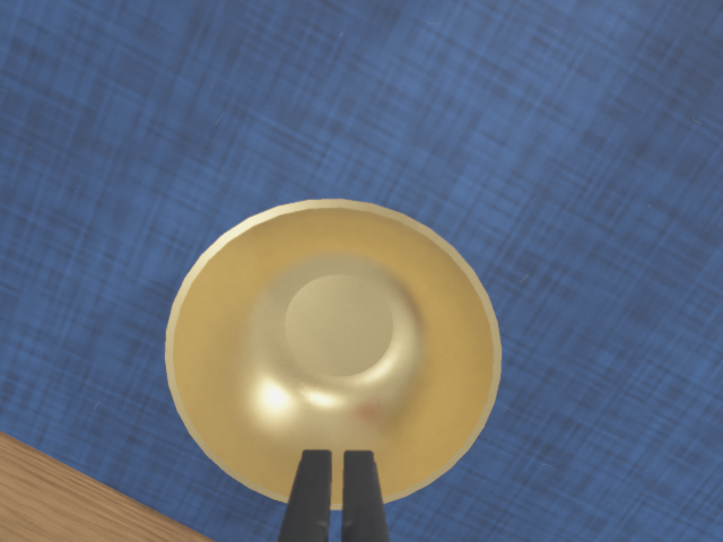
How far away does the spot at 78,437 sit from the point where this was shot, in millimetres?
Maybe 256 millimetres.
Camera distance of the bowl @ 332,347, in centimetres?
23.9 centimetres or so.
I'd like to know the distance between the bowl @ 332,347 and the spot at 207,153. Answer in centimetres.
Around 10.6 centimetres, point to point.
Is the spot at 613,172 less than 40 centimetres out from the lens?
yes
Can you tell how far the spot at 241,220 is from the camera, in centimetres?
It's roughly 22.8 centimetres from the lens.
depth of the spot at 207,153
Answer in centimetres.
It's 22.1 centimetres away.
